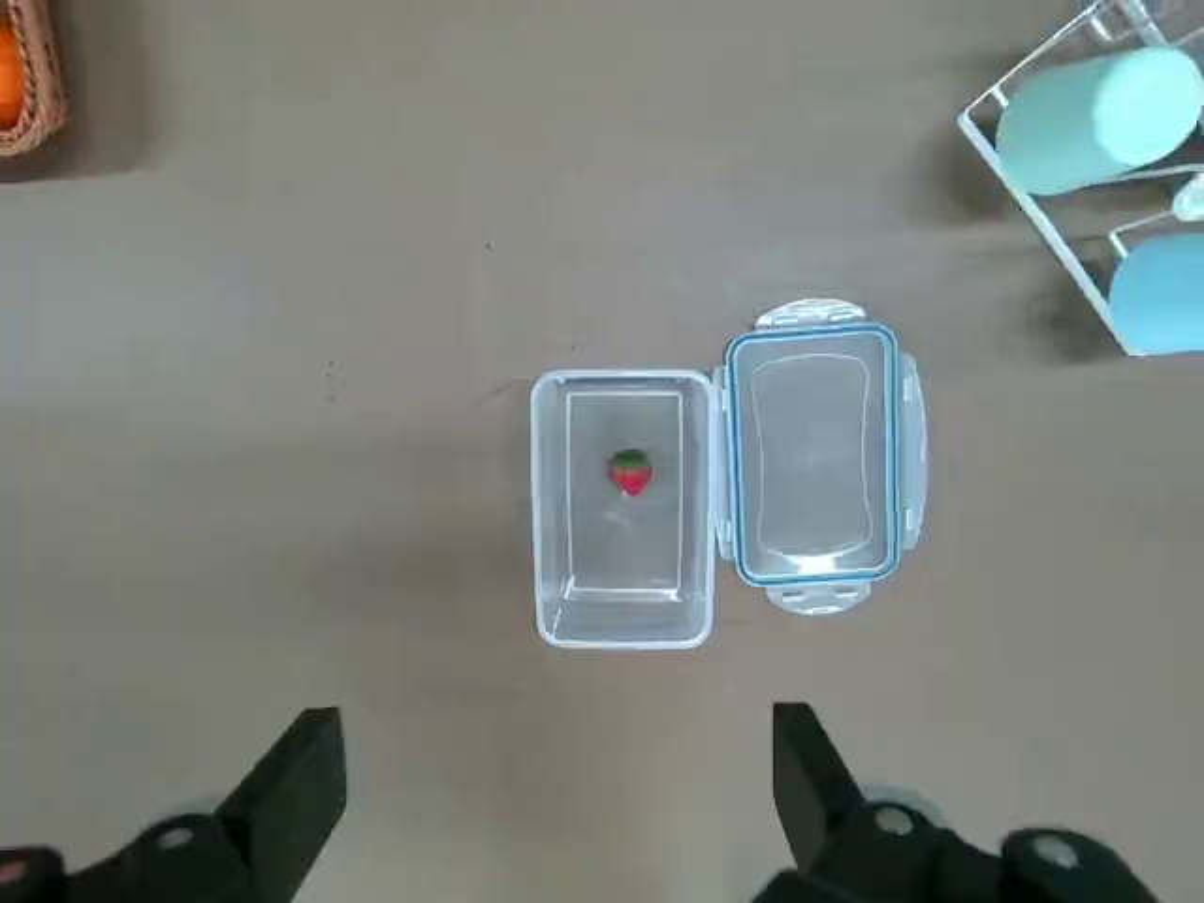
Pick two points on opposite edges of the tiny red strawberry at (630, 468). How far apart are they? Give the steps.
Real size ≈ 3.7 cm
Edge pixels: (630, 450), (630, 497)
Size in the image = 497 - 450 = 47 px
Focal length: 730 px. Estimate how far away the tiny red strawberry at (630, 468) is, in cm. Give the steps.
Depth = focal length × real size / size in the image = 730 × 3.7 / 47 = 57.5 cm
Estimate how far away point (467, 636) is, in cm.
60.6
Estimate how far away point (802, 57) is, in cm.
52.4
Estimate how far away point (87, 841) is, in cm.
64.9
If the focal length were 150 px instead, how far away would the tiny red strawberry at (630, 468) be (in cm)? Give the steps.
Depth = focal length × real size / size in the image = 150 × 3.7 / 47 = 11.8 cm
